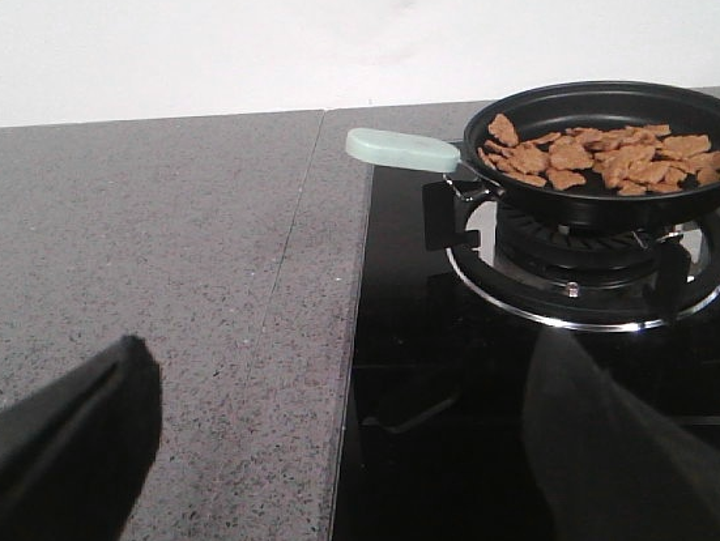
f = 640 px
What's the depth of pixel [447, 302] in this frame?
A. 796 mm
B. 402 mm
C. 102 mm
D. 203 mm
B
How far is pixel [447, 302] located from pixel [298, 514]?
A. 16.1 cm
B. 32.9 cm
A
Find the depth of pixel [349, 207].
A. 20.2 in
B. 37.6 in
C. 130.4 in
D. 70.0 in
A
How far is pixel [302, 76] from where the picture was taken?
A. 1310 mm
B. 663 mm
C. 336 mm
B
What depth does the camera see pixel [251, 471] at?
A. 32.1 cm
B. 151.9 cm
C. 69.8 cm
A
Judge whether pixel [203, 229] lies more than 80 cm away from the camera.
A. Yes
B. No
B
